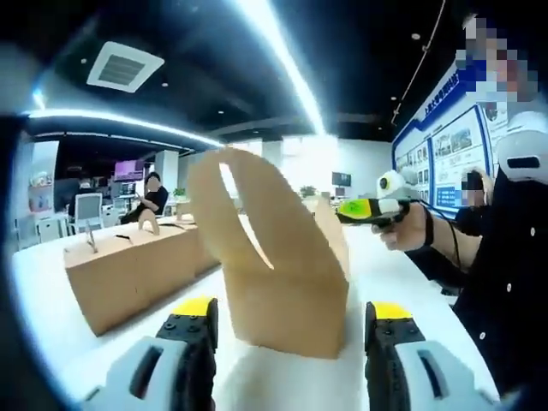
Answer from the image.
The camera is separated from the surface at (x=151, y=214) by 0.2 metres.
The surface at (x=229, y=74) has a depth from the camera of 1.8 metres.
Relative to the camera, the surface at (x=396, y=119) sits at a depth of 2.8 metres.
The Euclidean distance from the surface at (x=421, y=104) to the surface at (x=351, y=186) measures 2.7 metres.
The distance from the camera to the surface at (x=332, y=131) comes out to 4.1 metres.
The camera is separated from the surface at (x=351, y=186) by 4.2 metres.
